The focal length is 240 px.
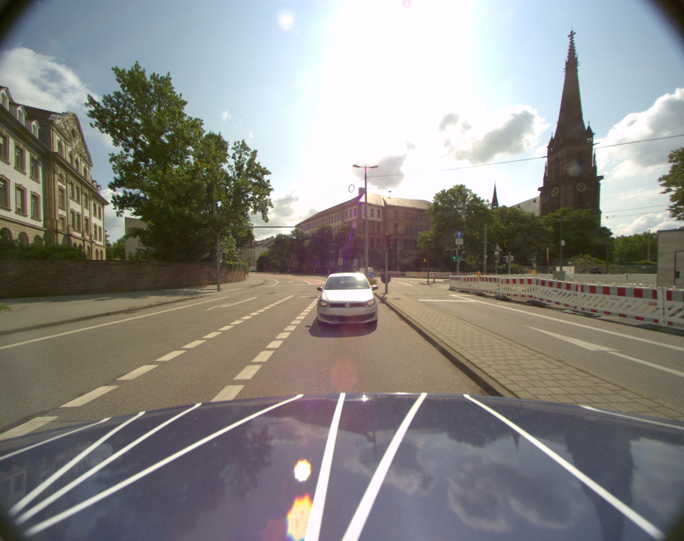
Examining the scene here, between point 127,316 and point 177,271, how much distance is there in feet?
41.0

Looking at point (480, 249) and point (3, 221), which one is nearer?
point (3, 221)

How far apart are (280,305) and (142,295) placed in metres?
12.0

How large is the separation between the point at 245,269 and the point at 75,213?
1011 inches

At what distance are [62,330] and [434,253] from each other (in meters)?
65.1

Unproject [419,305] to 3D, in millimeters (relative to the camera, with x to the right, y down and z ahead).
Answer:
(3058, 1293, 9645)

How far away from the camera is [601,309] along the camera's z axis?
10.4 meters

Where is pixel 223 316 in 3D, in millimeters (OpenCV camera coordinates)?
(-4578, 1650, 9199)

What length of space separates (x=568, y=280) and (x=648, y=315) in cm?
632

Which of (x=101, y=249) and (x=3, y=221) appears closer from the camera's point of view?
(x=3, y=221)

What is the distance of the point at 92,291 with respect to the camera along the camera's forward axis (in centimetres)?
1585

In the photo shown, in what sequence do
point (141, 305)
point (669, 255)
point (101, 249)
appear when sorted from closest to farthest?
1. point (669, 255)
2. point (141, 305)
3. point (101, 249)

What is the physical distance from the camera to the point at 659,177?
117 ft

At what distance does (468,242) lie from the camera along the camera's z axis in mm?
49230

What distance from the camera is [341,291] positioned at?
841 centimetres

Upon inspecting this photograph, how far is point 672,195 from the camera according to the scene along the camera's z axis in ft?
103

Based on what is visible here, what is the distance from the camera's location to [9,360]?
4.92m

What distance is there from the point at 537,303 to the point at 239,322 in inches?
461

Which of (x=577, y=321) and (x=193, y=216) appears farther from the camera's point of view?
(x=193, y=216)

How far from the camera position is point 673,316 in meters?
8.55

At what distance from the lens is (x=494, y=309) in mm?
9586

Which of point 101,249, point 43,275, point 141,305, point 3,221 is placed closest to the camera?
point 141,305

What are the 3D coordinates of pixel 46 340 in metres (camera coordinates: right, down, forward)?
(-7.93, 1.78, 6.41)
